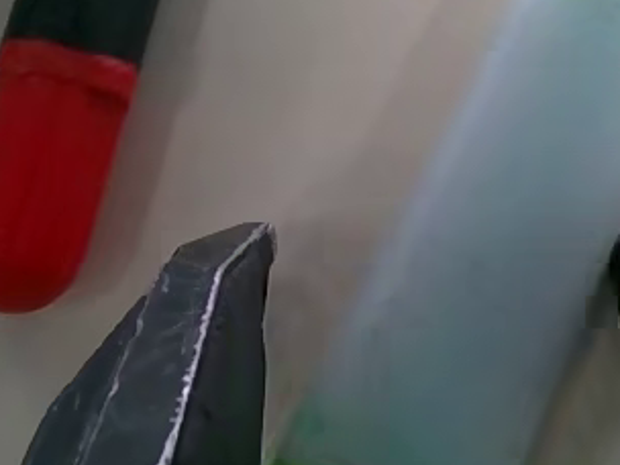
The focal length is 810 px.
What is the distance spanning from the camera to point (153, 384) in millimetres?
66

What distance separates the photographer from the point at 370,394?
91mm

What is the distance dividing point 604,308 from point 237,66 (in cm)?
5.8

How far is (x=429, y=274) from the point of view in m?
0.092

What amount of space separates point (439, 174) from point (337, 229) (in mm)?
17

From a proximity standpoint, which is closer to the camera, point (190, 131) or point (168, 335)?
point (168, 335)

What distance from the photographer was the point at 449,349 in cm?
9.0

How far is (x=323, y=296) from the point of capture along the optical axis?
0.104m

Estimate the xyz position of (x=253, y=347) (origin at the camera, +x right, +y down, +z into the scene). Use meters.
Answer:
(-0.005, 0.011, 0.082)

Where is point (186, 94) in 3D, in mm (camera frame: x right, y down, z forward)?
(-17, -19, 110)

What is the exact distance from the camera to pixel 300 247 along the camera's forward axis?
0.346 feet

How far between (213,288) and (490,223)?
3.4cm

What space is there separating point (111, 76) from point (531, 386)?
0.205ft

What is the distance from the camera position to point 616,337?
0.324 feet

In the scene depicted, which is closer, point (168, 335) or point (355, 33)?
point (168, 335)

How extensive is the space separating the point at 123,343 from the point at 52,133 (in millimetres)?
39

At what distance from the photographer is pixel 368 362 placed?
9.2 centimetres

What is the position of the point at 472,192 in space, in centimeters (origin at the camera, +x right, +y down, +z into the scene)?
(1.9, -0.5, 9.3)

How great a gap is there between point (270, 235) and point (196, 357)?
0.020 m

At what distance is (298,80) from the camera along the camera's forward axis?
0.108 m
